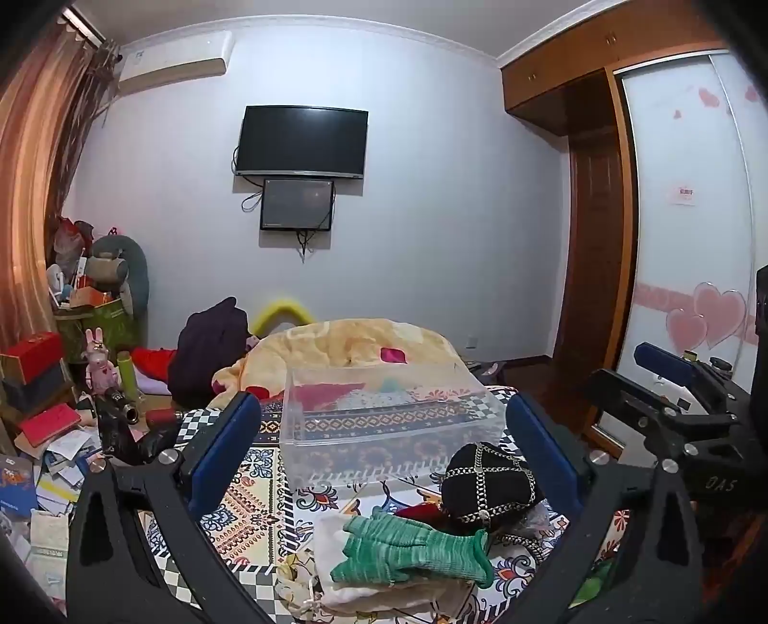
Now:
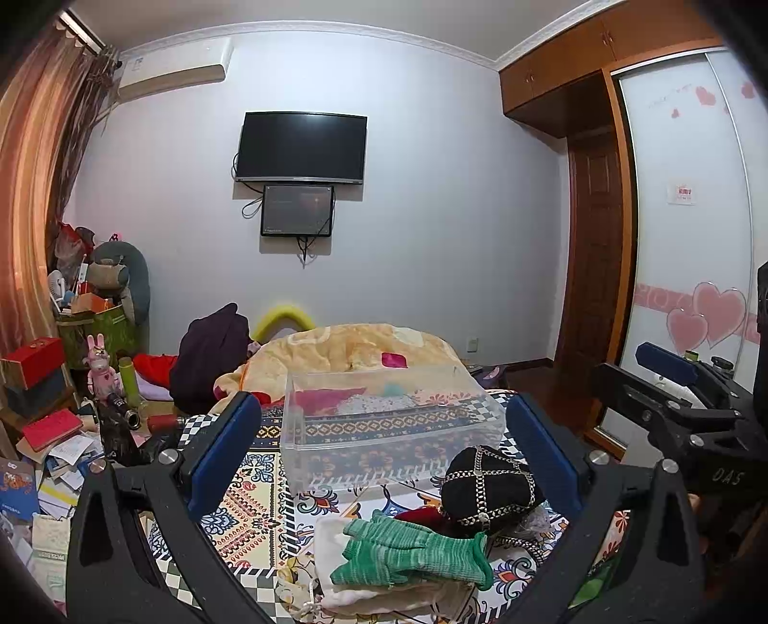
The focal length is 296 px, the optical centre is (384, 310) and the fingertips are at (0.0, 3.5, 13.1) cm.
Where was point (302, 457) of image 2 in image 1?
[301, 452]
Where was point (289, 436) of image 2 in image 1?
[288, 431]
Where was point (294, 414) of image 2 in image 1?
[293, 409]
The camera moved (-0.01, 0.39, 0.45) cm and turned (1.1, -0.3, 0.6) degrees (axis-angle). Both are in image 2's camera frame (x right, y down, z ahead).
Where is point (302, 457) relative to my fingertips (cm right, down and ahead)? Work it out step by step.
In image 1: (301, 452)
Lens distortion: too large to triangulate
Depth ~ 25.3 cm
Right of the camera ~ -7.9 cm
Down from the camera ~ 14.3 cm
From the fingertips = (right, down, depth) - fingertips = (-7.9, 14.3, 25.3) - (0.0, 3.5, 13.1) = (-7.9, 10.8, 12.2) cm
Between the fingers? no
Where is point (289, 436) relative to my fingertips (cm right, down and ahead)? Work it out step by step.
In image 1: (288, 431)
Lens distortion: too large to triangulate
Depth ~ 27.2 cm
Right of the camera ~ -9.8 cm
Down from the camera ~ 12.9 cm
From the fingertips = (right, down, depth) - fingertips = (-9.8, 12.9, 27.2) - (0.0, 3.5, 13.1) = (-9.8, 9.4, 14.1) cm
Between the fingers? no
